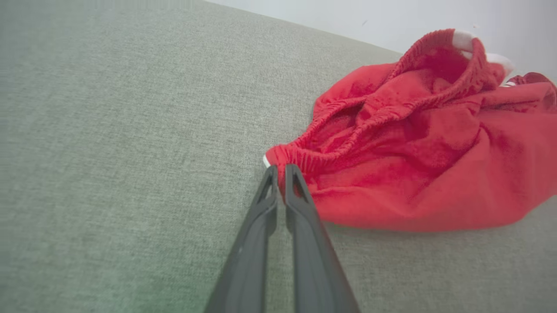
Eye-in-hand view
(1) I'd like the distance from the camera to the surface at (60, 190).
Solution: 10.3 cm
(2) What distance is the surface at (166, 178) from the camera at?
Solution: 11.9 cm
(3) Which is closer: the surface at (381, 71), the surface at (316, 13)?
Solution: the surface at (381, 71)
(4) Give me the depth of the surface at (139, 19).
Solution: 21.3 cm
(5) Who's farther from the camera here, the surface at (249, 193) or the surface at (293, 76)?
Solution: the surface at (293, 76)
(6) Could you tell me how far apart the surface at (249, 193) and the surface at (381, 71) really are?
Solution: 16.6 cm
